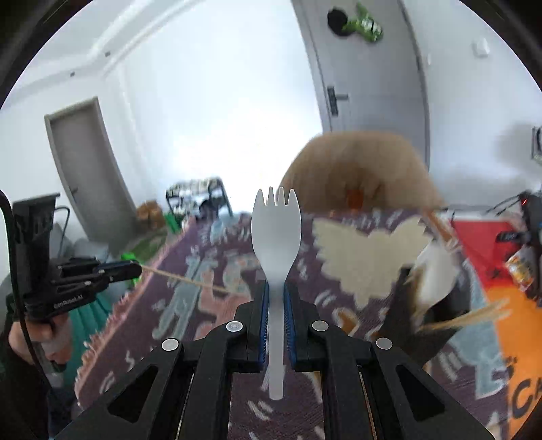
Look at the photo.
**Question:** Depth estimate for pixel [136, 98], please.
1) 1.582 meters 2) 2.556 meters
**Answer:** 1

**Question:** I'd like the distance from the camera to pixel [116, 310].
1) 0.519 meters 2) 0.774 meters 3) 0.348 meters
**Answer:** 3

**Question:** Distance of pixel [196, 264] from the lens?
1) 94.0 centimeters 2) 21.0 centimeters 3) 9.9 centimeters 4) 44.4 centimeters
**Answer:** 4

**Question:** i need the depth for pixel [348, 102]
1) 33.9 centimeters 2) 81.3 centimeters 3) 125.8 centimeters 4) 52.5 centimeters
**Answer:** 3

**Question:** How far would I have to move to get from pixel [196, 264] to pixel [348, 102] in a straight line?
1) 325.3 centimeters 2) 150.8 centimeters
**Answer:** 2

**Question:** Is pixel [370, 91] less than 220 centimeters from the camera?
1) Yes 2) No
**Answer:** 1

